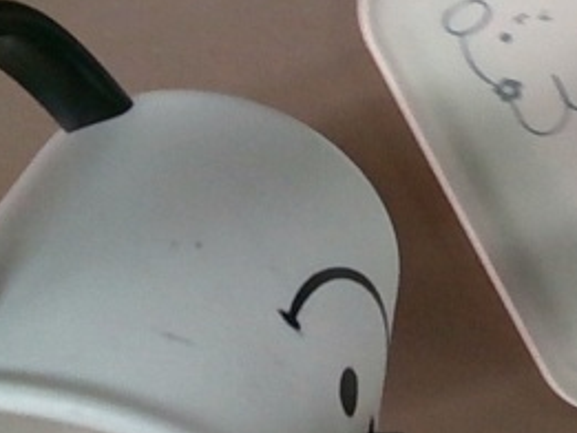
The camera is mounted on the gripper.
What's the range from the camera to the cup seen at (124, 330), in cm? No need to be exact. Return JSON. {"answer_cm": 13}
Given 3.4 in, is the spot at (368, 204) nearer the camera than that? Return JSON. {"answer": false}
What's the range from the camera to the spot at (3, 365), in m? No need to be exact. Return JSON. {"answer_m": 0.12}
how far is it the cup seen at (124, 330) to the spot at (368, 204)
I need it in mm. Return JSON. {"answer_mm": 67}
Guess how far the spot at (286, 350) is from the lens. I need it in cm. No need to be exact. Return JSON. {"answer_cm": 14}
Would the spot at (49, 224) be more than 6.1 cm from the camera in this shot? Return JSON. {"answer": true}
